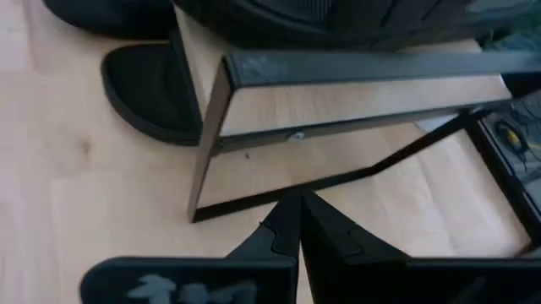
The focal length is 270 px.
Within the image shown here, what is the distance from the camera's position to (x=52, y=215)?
0.192m

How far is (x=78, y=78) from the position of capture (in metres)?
0.236

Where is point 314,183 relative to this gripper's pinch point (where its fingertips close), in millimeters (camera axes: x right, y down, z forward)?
(33, 13, 165)

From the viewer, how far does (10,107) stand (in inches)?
8.22

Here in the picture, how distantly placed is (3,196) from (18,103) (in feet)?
0.244

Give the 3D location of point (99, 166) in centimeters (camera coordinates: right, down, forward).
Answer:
(-13.6, 1.1, 21.5)

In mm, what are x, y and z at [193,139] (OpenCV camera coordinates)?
(-68, -11, 238)

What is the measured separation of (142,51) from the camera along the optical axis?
247 mm

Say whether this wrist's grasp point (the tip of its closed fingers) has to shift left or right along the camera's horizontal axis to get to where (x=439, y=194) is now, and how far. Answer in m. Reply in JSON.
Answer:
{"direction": "right", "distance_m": 0.192}

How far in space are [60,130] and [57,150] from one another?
18 millimetres

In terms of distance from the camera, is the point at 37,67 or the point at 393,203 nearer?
the point at 37,67

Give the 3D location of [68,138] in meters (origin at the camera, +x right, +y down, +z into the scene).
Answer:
(-0.161, -0.011, 0.215)

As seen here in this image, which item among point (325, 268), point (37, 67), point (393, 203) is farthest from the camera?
point (393, 203)

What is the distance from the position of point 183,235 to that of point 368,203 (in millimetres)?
187

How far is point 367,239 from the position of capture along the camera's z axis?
0.065 meters

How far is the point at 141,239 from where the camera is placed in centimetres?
20.6

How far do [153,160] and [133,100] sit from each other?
0.052 meters

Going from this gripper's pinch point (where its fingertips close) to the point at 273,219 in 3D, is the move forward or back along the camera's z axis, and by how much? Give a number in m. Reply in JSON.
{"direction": "back", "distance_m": 0.034}

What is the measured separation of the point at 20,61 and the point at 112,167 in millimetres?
120

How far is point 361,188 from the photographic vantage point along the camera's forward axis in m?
0.291

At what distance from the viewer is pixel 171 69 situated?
0.247m

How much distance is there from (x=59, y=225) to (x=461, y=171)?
0.431 metres

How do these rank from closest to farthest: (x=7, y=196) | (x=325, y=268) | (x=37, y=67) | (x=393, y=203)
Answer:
(x=325, y=268) < (x=7, y=196) < (x=37, y=67) < (x=393, y=203)

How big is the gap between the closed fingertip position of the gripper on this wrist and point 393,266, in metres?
0.071

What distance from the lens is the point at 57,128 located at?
21.4 centimetres

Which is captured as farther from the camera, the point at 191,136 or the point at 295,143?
the point at 295,143

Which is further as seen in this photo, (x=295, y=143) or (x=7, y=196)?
(x=295, y=143)
